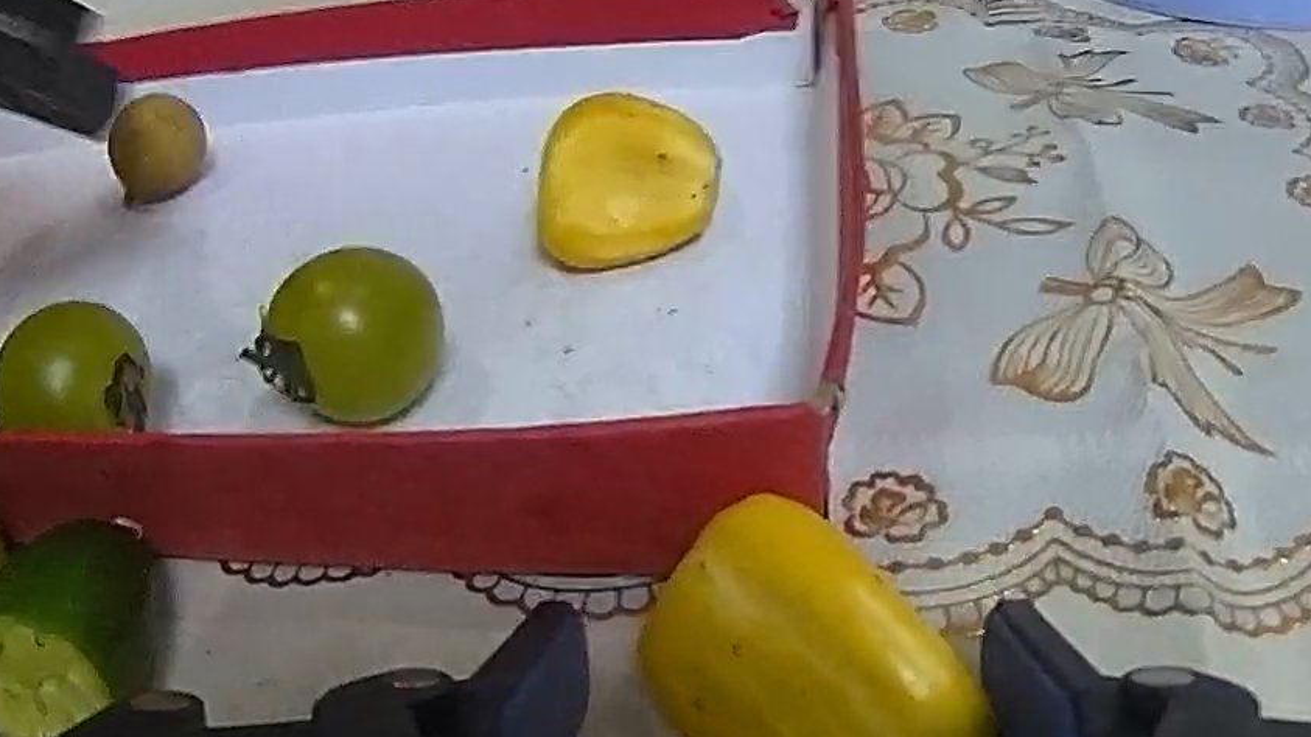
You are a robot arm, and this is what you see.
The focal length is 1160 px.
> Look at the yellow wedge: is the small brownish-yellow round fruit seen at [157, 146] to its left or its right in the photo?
left
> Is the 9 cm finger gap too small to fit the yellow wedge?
no
